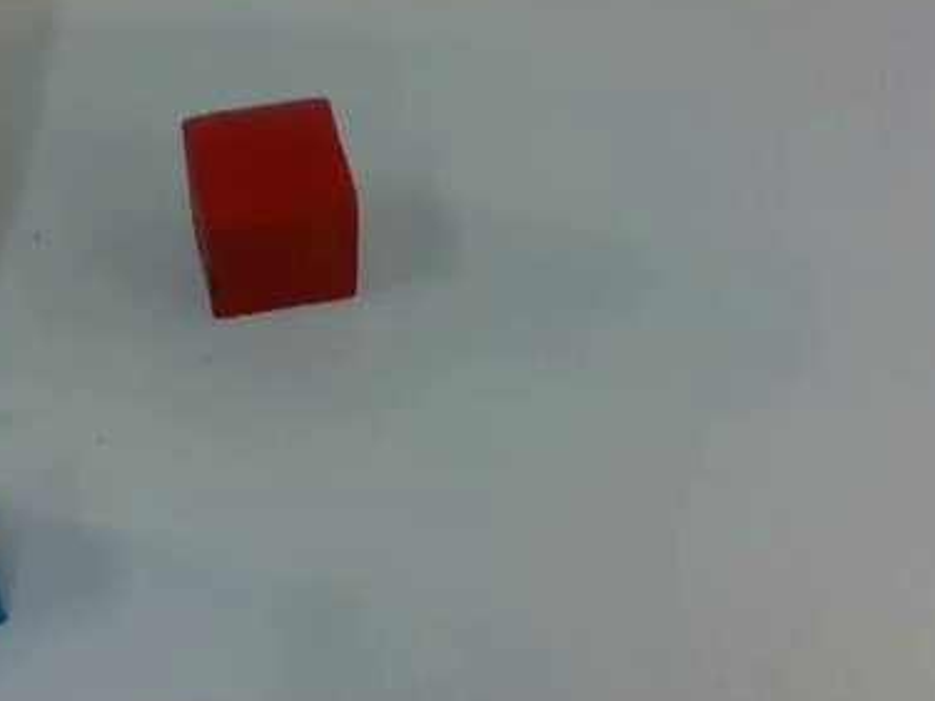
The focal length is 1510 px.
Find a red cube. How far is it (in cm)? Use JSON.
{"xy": [268, 168], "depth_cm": 47.9}
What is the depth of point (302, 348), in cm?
49.9
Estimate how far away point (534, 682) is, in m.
0.43
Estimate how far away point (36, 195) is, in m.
0.54
